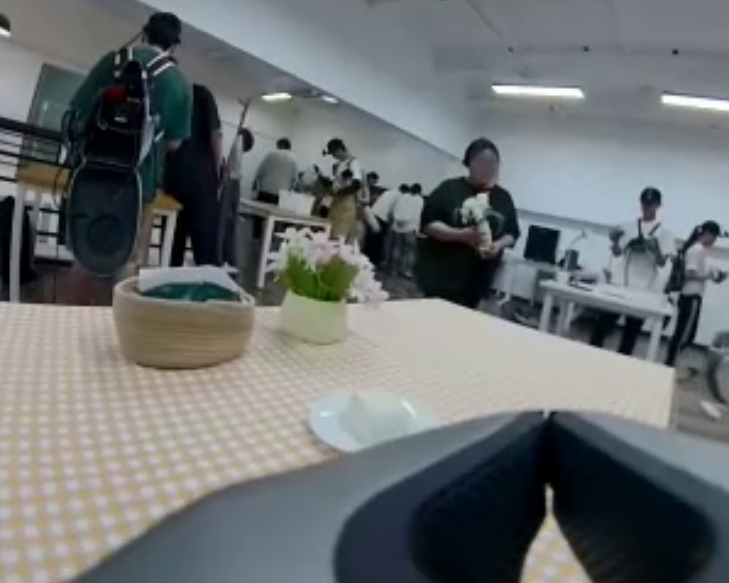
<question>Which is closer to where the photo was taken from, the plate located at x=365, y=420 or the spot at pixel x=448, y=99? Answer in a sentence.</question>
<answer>Of the plate located at x=365, y=420 and the spot at pixel x=448, y=99, the camera is closer to the plate located at x=365, y=420.</answer>
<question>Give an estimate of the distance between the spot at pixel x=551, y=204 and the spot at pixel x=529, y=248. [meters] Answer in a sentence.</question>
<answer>As the crow flies, the spot at pixel x=551, y=204 to the spot at pixel x=529, y=248 is 0.92 meters.</answer>
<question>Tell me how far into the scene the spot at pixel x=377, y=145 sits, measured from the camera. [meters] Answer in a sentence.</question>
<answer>The camera's distance to the spot at pixel x=377, y=145 comes out to 5.44 meters.</answer>
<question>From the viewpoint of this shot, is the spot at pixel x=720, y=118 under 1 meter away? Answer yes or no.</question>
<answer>no</answer>
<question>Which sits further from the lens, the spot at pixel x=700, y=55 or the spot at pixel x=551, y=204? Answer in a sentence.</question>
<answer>Looking at the spot at pixel x=551, y=204 and the spot at pixel x=700, y=55, the one further back is the spot at pixel x=551, y=204.</answer>
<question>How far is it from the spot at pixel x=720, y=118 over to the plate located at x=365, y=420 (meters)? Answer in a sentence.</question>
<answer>Between the spot at pixel x=720, y=118 and the plate located at x=365, y=420, the distance is 5.16 meters.</answer>
